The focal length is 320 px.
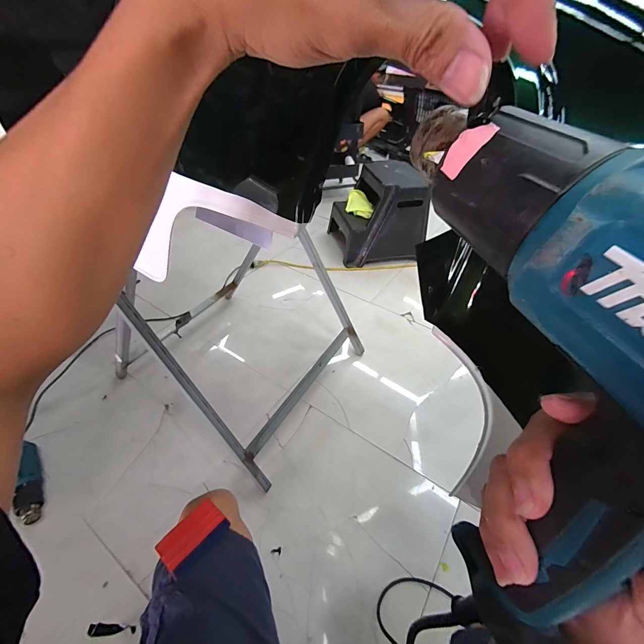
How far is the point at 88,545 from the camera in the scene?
75.8 cm

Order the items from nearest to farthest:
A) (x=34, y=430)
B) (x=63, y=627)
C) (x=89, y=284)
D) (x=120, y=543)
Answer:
(x=89, y=284) → (x=63, y=627) → (x=120, y=543) → (x=34, y=430)

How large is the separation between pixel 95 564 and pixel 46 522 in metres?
0.172

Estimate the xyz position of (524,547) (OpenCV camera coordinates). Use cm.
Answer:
(8.8, 9.8, 13.9)

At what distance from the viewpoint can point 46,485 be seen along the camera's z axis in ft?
2.714

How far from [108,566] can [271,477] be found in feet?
1.328

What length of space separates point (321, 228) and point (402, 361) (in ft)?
3.684

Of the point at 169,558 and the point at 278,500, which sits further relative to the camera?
the point at 278,500

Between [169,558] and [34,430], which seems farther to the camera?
[34,430]

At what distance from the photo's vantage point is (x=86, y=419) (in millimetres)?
985

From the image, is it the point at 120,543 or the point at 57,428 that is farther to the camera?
the point at 57,428

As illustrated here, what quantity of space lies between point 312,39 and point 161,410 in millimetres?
1107

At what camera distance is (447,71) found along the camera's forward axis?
0.388 ft

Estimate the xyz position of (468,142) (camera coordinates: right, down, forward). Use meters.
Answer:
(0.064, -0.078, 0.139)

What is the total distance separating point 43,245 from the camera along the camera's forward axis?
138 millimetres

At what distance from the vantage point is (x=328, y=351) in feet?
3.634

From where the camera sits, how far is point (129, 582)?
2.333 ft

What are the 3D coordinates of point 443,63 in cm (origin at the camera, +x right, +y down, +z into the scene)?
(4.5, -9.5, 11.8)

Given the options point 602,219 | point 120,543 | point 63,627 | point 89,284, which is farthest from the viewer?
point 120,543

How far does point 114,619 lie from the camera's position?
66.3 cm

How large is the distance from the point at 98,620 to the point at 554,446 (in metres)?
0.946

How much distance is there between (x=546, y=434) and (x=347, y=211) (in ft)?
5.677

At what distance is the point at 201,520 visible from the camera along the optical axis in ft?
1.755
